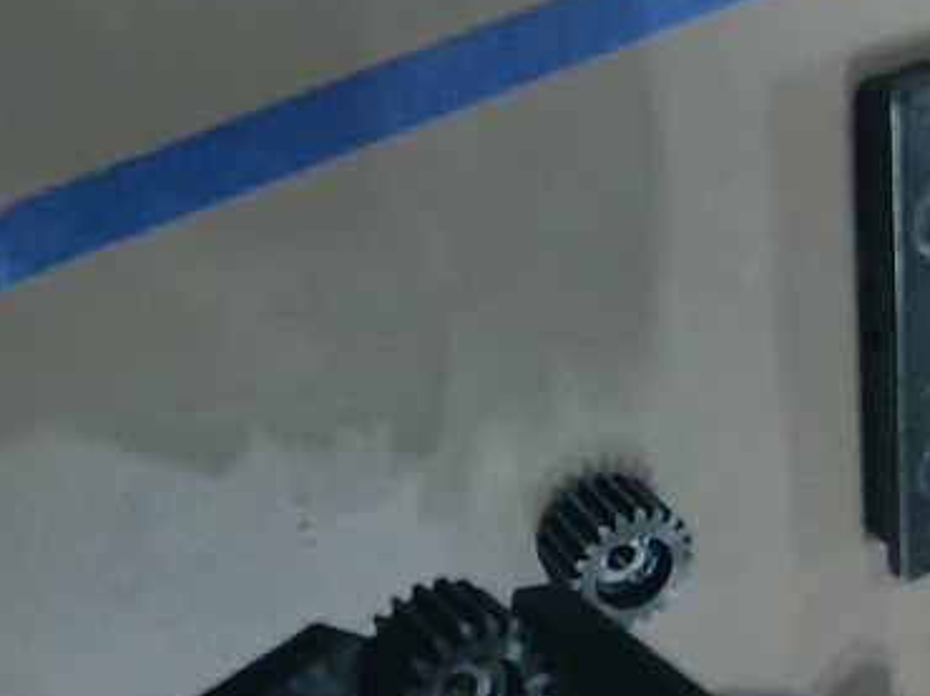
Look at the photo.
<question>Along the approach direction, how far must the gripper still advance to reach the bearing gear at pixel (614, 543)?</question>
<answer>1.5 centimetres</answer>
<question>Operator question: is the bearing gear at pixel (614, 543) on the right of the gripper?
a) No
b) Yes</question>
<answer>b</answer>
